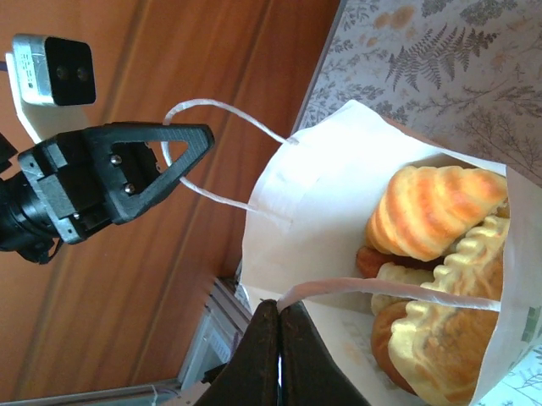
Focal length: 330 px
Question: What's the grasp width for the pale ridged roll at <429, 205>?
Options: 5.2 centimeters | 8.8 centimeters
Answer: 8.8 centimeters

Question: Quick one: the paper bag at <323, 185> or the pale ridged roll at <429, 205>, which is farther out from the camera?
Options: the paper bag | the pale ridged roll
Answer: the paper bag

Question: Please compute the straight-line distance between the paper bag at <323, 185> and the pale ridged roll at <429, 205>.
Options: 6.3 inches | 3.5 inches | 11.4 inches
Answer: 3.5 inches

